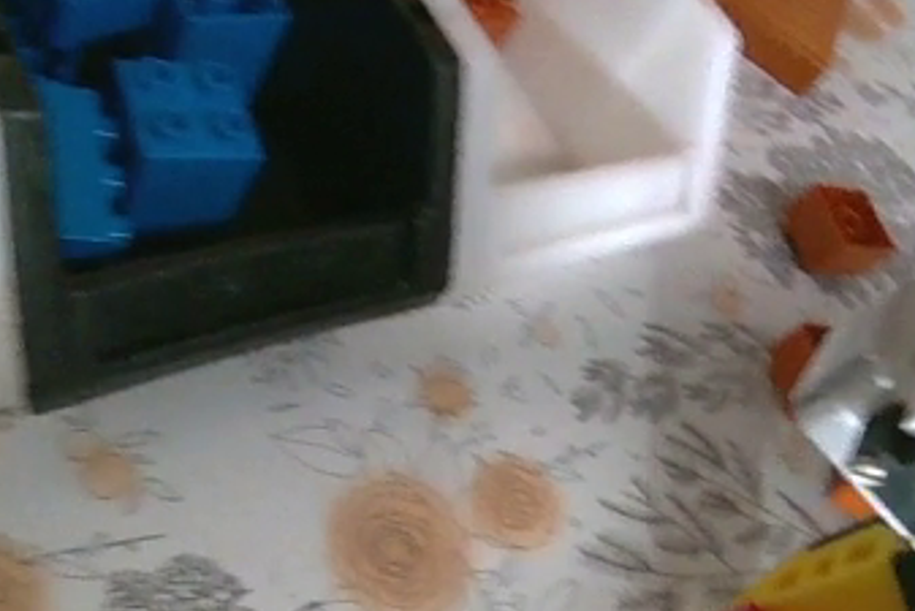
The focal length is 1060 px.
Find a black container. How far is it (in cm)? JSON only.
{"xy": [340, 240], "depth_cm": 26.7}
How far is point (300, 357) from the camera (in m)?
0.30
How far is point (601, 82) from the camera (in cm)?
37.8
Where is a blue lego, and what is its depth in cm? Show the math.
Position in the image: (196, 153)
Endpoints: (184, 63), (201, 225)
Span in pixels = sqrt((201 - 184)^2 + (225 - 63)^2) = 163 px
Real span: about 4.3 cm
Depth = focal length * real span / span in pixels = 1060 * 4.3 / 163 = 28.0 cm
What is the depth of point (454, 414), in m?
0.31
